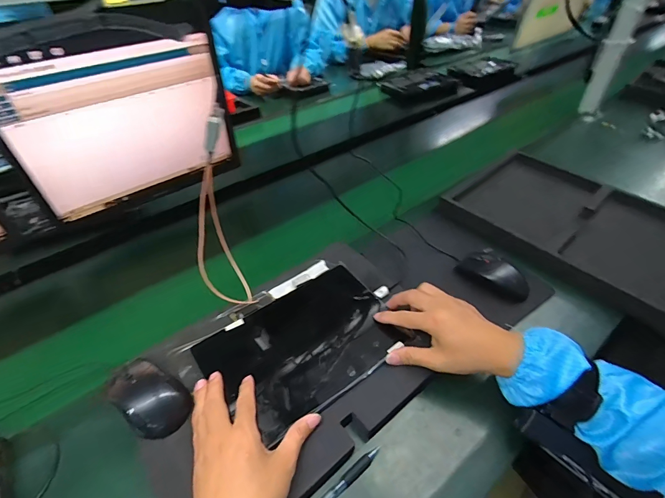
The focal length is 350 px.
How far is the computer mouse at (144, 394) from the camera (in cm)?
42.3
